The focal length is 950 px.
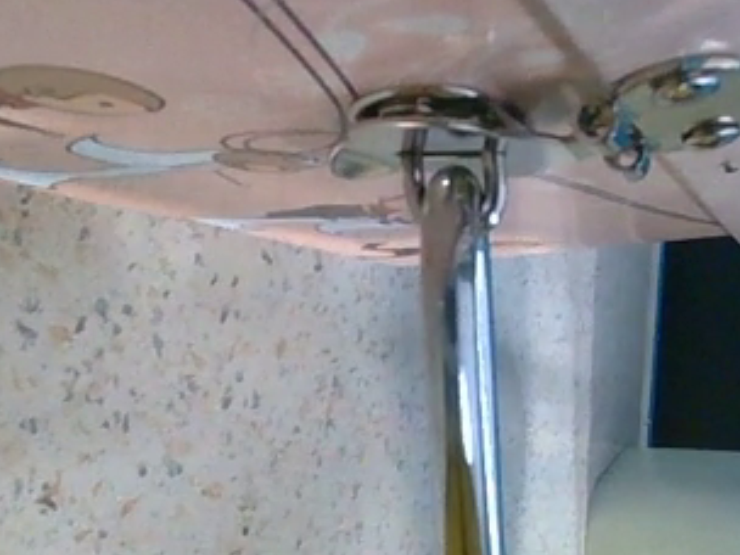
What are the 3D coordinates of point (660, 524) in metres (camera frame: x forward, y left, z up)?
(0.446, -0.142, -0.121)

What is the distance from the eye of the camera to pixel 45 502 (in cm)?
14.3

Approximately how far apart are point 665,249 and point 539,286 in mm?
365

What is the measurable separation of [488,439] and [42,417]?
89mm

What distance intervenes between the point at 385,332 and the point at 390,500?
4.5cm

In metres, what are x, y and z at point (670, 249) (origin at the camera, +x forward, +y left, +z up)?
(0.699, -0.228, 0.021)

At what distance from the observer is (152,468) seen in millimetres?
165

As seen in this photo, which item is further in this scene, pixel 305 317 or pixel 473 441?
pixel 305 317

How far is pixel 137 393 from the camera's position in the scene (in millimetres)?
162

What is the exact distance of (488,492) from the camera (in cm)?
7.4

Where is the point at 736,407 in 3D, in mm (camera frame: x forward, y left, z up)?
(656, -264, -94)

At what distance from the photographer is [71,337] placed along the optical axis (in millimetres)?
148

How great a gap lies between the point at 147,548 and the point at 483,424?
10.6 cm

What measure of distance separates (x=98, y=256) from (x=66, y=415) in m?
0.025

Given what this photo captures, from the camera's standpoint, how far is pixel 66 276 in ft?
0.482

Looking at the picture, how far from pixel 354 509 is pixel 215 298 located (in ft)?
0.258

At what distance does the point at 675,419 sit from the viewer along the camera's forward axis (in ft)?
2.209

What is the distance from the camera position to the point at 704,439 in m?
0.662

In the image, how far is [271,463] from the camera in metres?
0.198

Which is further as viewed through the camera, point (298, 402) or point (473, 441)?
point (298, 402)
